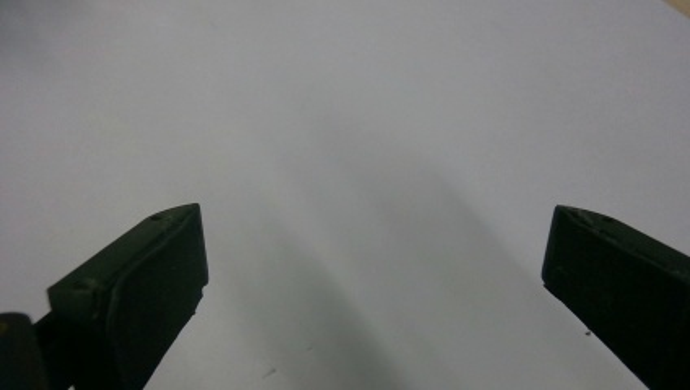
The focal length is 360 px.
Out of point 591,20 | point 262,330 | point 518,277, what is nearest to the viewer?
point 262,330

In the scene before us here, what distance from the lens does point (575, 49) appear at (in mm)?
246

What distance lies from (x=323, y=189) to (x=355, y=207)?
2.0 cm

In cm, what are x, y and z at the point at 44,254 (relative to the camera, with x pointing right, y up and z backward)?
(-13.7, -2.8, -16.1)

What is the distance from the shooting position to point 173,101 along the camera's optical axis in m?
0.199

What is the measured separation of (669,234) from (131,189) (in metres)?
0.290

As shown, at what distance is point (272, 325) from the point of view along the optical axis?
0.519ft

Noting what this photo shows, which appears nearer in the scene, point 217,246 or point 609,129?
point 217,246

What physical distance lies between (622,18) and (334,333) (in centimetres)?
30.7

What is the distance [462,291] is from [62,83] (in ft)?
0.797

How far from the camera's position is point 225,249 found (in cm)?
16.9

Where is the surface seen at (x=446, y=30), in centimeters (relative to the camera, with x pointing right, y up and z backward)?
(7.0, 11.3, -24.1)

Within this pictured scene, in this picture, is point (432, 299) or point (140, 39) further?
point (140, 39)

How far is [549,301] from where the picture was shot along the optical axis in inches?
6.88

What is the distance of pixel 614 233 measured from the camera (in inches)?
2.89

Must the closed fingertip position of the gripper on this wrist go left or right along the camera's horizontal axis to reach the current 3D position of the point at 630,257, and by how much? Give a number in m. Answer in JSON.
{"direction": "right", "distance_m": 0.046}

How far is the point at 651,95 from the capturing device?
236 mm

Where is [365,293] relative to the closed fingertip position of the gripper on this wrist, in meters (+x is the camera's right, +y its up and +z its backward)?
(0.001, -0.040, -0.055)

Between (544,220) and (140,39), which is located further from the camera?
(140,39)

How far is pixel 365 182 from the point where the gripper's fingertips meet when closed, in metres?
0.079

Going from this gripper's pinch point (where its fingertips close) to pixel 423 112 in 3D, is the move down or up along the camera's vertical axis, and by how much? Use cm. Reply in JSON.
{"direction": "up", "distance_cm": 5.5}

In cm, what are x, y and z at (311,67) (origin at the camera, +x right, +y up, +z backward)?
(-2.0, 7.8, -21.7)

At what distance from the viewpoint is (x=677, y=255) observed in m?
0.066

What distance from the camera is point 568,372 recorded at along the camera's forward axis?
163 millimetres

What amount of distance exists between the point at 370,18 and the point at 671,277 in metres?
0.225

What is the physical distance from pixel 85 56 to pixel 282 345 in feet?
0.652

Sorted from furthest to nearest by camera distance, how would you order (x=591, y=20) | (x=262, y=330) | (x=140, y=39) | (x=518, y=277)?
1. (x=591, y=20)
2. (x=140, y=39)
3. (x=518, y=277)
4. (x=262, y=330)
